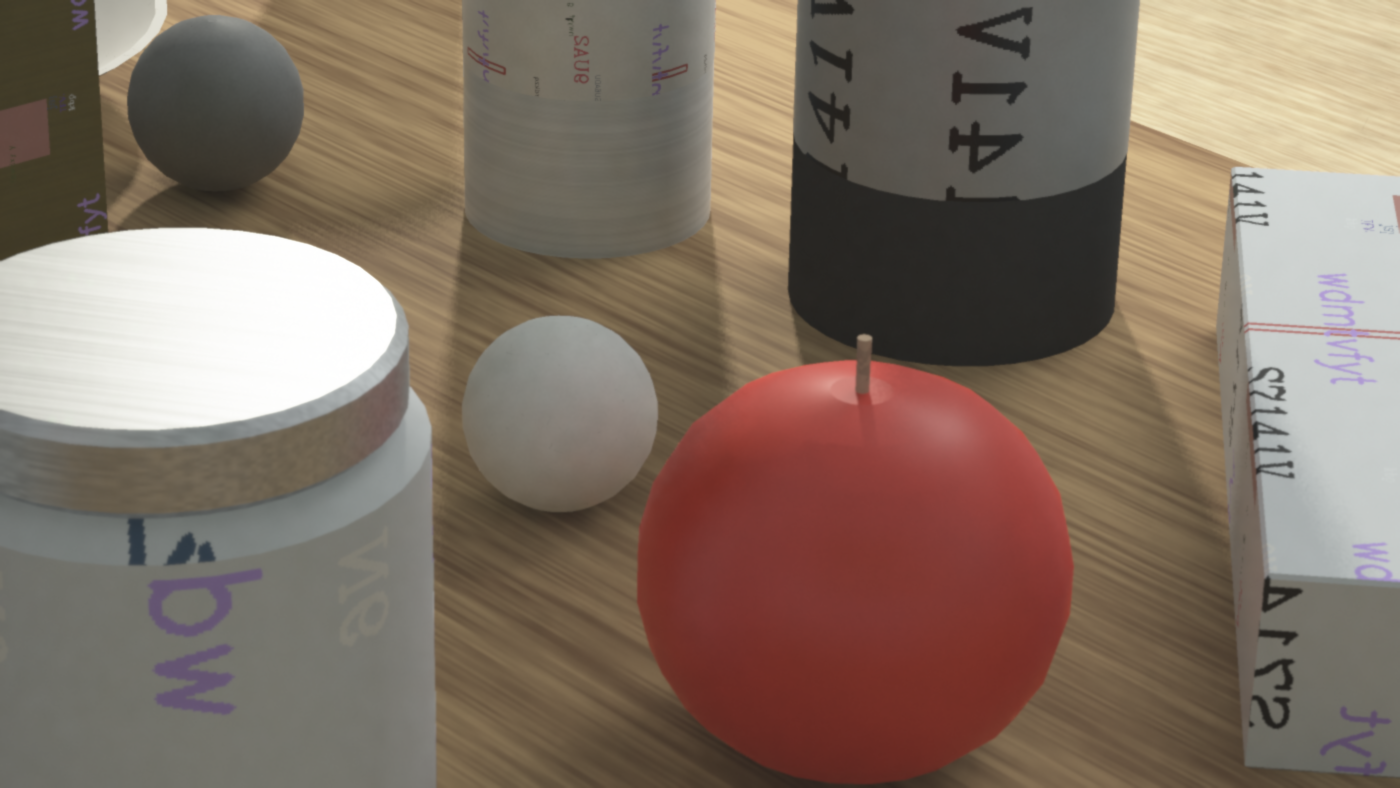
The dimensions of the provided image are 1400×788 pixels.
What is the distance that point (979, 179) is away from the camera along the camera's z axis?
30.09 inches

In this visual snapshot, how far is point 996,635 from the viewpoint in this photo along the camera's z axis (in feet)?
1.964

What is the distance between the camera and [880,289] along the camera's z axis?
782 millimetres

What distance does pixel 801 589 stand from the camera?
0.591 meters

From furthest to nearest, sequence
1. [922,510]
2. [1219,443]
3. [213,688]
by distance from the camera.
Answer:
[1219,443] > [922,510] > [213,688]

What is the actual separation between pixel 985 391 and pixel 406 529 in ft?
0.821

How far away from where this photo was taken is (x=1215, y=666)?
0.671 meters

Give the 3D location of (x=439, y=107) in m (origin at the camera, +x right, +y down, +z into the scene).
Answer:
(-0.068, -0.074, 0.915)

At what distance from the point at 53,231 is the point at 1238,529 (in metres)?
0.263

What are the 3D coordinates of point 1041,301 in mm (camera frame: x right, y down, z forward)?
(76, -21, 782)

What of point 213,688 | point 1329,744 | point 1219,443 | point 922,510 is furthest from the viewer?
point 1219,443

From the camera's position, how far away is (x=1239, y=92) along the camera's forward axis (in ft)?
9.081

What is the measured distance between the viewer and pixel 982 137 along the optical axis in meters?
0.760

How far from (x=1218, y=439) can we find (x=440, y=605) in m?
0.179

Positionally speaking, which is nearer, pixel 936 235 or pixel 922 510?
pixel 922 510

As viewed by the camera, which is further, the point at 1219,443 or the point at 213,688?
the point at 1219,443

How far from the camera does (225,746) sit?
538mm

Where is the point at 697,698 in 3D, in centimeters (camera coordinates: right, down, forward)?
(0.0, 5.3, 61.3)

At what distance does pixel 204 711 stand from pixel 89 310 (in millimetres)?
67

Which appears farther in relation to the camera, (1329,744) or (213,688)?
(1329,744)

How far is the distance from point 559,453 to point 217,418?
0.182m

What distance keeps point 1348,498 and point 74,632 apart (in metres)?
0.244

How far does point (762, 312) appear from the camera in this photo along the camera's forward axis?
80.8 centimetres
